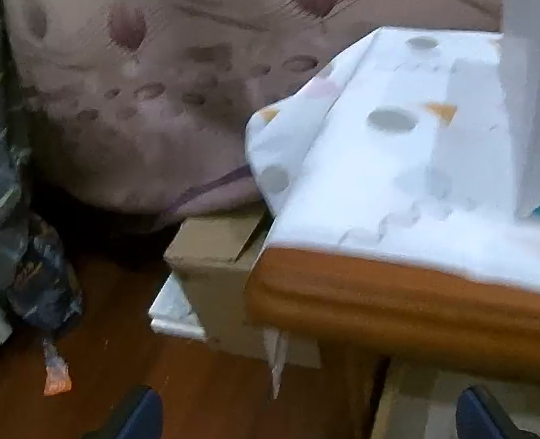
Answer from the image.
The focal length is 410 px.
Distance of point (243, 77) relative to the cloth-covered nightstand located at (512, 318), in cm? Number only.
Answer: 47.7
How far does the cloth-covered nightstand located at (512, 318) lie from the point of view of this shot, in cm? Number only.
Answer: 13.1
What distance is there between the cardboard box located at (219, 265) and point (331, 326), in cm? Number only.
Answer: 39.7
Which one is closer up, the cardboard box located at (219, 265) or point (248, 365)?
Answer: cardboard box located at (219, 265)
What's the camera's distance to point (243, 77), in cm? Number only.
Answer: 53.1
Give me the depth of point (329, 263). (Unit: cm) Number only.
Answer: 16.4
How far is point (24, 373) from me, looking through this camera, in cm? Number only.
Answer: 74.3
Point (496, 13) nearer to the lens than point (277, 419)?
Answer: Yep.
